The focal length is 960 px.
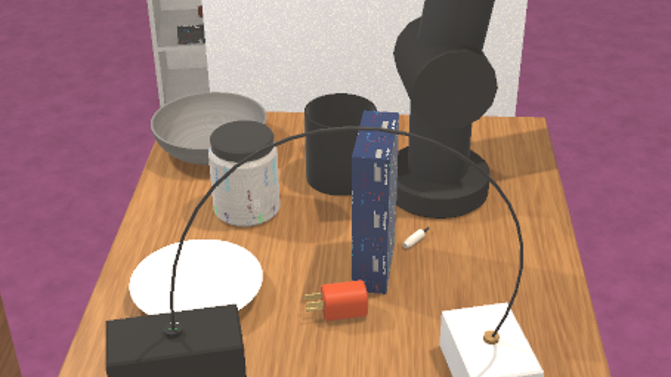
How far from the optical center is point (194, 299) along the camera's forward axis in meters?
1.021

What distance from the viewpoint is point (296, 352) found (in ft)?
3.145

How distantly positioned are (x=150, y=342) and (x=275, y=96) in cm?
98.2

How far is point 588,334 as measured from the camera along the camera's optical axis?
97.7 centimetres

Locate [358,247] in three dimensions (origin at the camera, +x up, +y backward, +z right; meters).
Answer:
(-0.062, -1.002, 0.024)

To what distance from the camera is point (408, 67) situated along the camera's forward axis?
107.5 cm

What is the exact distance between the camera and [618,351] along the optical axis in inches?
81.82

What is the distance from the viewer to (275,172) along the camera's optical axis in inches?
44.05

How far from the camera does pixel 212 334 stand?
0.822 metres

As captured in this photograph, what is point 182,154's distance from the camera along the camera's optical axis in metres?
1.205

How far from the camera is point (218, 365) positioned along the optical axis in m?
0.816

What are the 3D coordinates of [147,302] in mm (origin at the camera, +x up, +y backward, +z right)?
(-119, -1002, -197)

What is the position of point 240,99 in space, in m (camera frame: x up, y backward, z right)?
(0.121, -1.310, -0.130)

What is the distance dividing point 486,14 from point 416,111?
0.131m
